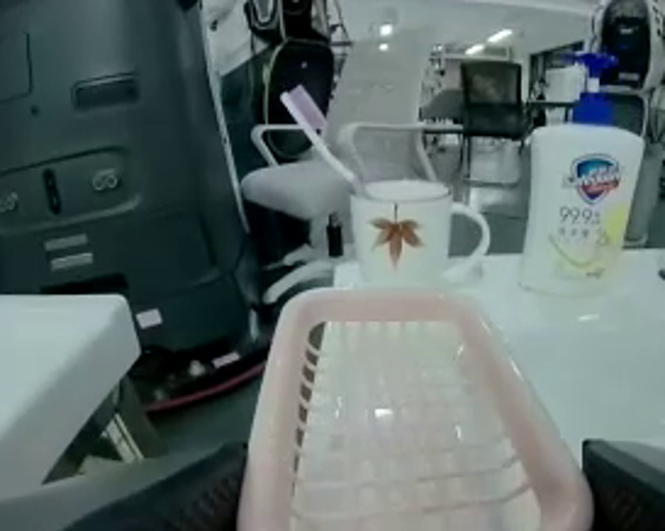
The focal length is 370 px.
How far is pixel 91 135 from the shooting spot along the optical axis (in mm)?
622

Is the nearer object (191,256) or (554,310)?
(554,310)

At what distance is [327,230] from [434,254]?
0.956m

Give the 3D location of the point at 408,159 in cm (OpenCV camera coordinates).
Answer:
(21.7, -31.8, 105.0)

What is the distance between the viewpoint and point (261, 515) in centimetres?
7.9

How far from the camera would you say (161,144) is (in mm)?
681

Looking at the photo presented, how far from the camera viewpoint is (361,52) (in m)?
1.212

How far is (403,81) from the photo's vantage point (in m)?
1.014

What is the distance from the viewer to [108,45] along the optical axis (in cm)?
57.9

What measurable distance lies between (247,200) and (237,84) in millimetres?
425

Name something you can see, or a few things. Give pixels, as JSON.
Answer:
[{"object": "pink tray", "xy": [412, 434]}]

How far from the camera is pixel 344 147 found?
824 millimetres

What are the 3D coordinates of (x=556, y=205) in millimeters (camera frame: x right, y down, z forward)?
(170, -48, 246)

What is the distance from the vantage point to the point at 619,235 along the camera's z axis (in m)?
0.242

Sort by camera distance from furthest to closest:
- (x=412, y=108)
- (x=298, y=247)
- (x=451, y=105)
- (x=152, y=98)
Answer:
(x=451, y=105) → (x=298, y=247) → (x=412, y=108) → (x=152, y=98)

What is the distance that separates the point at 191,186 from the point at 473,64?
2.497m

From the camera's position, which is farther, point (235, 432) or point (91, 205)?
point (235, 432)

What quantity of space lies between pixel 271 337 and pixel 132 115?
584 mm
